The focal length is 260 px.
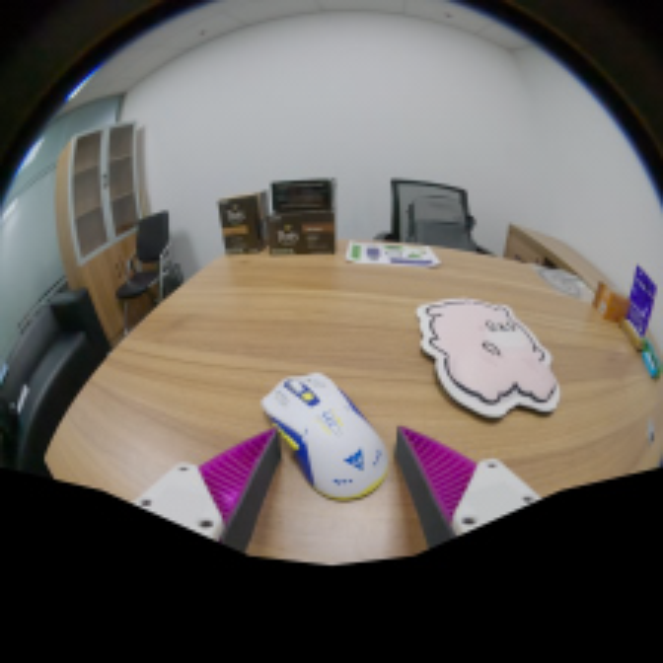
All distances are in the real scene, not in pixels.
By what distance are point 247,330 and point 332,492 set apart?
0.239 metres

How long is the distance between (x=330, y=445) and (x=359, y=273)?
0.358 meters

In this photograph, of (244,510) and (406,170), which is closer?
(244,510)

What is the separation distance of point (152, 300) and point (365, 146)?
2155 mm

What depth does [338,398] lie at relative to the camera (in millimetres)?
194

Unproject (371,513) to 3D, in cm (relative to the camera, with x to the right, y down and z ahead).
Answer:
(2.8, 12.9, 14.8)

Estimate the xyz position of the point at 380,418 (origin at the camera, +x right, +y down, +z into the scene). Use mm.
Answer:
(43, 78, 218)

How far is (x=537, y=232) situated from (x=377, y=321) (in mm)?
1514

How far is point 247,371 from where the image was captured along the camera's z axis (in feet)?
0.885

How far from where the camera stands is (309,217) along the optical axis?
510 millimetres

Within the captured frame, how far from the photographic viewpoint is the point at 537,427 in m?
0.183

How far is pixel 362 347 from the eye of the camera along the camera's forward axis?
0.298m

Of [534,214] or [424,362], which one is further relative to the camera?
[534,214]

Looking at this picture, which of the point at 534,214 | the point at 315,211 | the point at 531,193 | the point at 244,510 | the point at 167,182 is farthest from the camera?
the point at 167,182

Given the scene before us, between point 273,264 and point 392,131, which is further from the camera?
point 392,131

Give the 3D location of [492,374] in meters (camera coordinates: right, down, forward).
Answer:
(0.165, 0.045, 0.226)

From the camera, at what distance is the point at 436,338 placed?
29.6 centimetres

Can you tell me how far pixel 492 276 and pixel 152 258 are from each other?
7.013 ft

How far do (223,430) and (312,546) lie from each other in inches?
5.06

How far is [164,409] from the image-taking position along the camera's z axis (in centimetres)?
22.0

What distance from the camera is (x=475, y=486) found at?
0.252ft

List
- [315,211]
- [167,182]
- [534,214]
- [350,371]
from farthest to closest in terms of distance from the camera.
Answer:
[167,182] → [534,214] → [315,211] → [350,371]

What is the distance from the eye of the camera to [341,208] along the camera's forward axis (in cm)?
160.1
